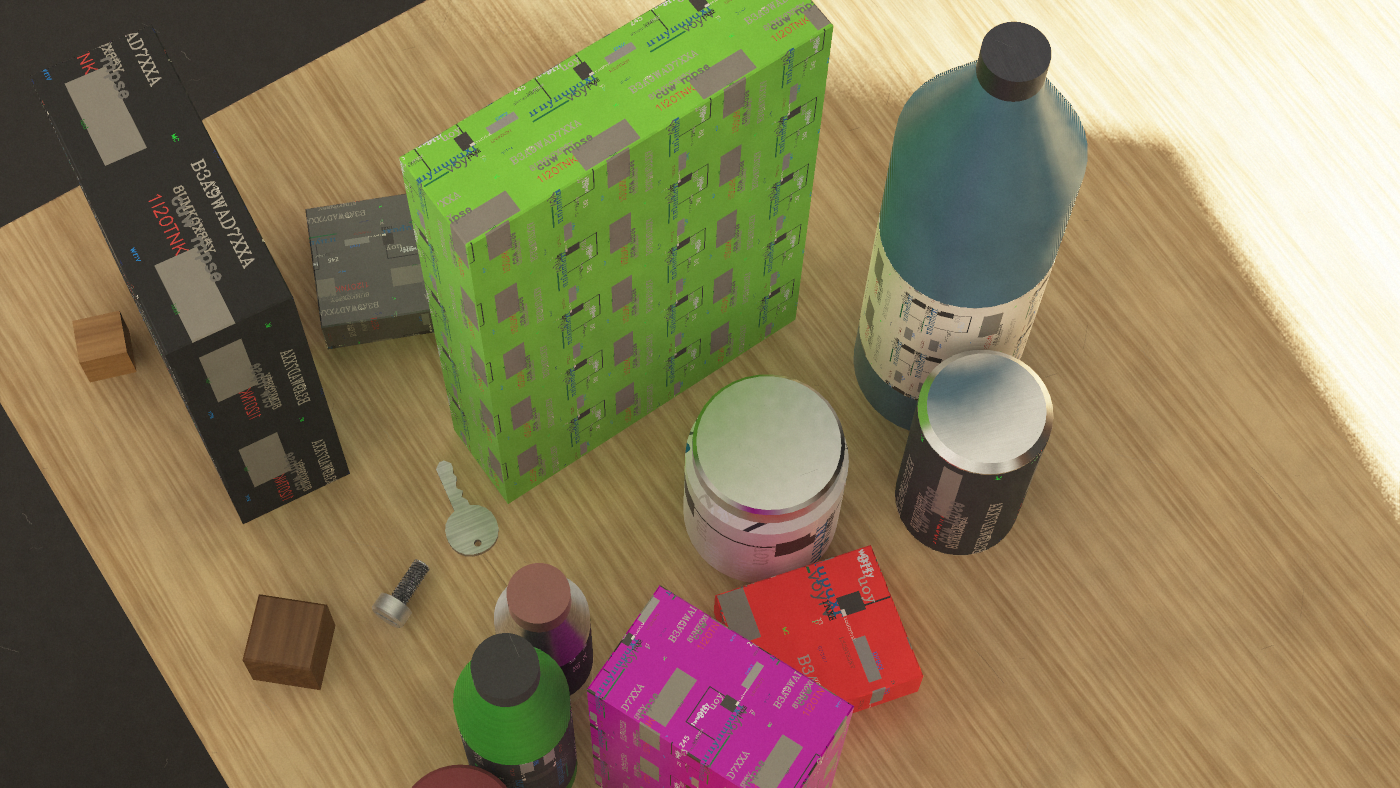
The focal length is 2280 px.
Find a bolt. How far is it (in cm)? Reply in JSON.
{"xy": [400, 597], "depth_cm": 117.4}
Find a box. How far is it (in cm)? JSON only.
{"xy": [367, 272], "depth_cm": 123.3}
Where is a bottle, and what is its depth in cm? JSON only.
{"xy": [550, 620], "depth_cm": 106.4}
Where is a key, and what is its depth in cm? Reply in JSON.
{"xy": [466, 519], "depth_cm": 120.3}
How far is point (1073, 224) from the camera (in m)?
1.285
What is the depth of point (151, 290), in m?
1.022
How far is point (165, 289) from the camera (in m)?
1.022
